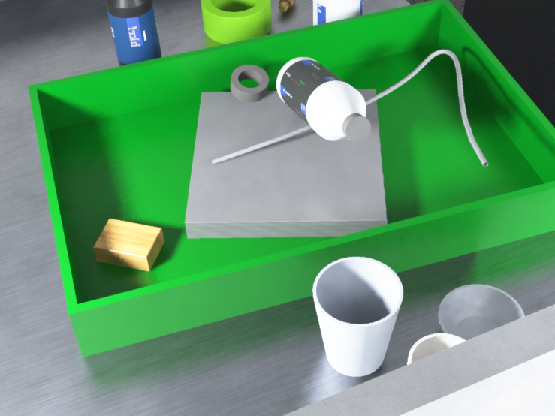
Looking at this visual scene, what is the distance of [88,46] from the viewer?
1347 millimetres

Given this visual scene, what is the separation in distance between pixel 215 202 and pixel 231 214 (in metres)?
0.029

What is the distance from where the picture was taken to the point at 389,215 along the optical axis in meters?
1.067

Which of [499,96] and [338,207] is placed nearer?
[338,207]

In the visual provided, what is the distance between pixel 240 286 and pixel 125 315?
0.125 meters

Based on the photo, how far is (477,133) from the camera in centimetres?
116.7

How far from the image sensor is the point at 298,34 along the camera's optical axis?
1222 millimetres

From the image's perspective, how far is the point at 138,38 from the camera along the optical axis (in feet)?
4.107

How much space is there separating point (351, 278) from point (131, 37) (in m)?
0.546

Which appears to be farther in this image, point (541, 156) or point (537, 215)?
point (541, 156)

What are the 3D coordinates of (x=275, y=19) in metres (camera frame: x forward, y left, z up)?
(1.380, 0.002, 0.296)

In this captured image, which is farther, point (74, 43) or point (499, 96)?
point (74, 43)

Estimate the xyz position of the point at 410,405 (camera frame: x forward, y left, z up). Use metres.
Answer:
(0.356, -0.054, -0.080)

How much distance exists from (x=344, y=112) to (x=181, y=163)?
259mm

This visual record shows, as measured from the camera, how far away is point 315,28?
122.7 cm

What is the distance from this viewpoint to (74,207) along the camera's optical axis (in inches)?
43.27

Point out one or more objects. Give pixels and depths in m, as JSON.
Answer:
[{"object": "cup", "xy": [357, 303], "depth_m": 0.927}, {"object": "bowl", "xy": [477, 310], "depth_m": 0.956}, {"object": "bottle", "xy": [323, 100], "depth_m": 1.013}]

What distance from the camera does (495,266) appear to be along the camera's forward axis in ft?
3.307
